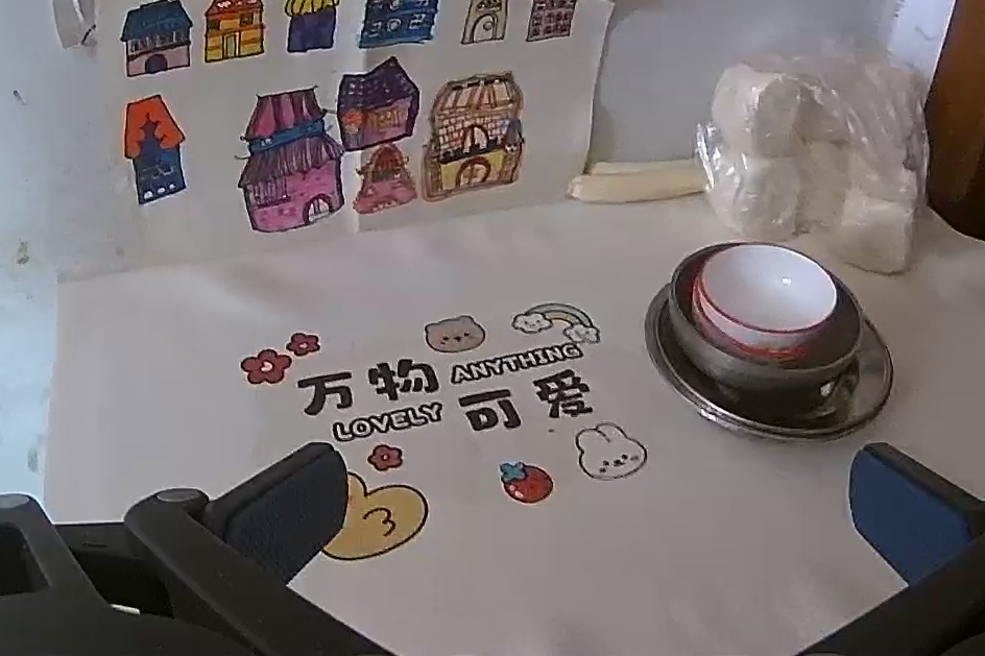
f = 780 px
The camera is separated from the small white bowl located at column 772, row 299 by 0.47 m.
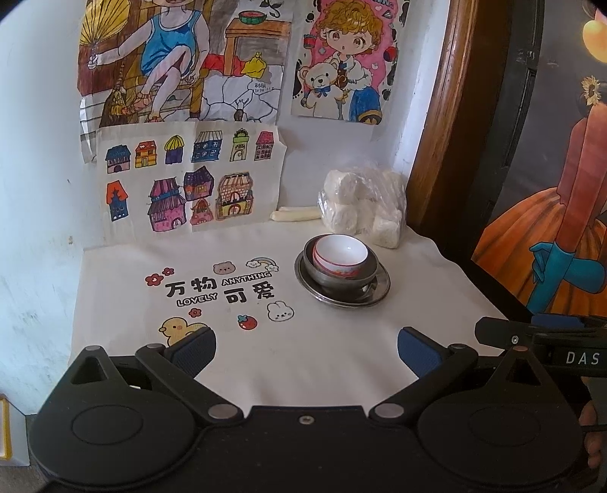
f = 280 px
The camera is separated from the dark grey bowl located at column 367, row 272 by 0.45 m.
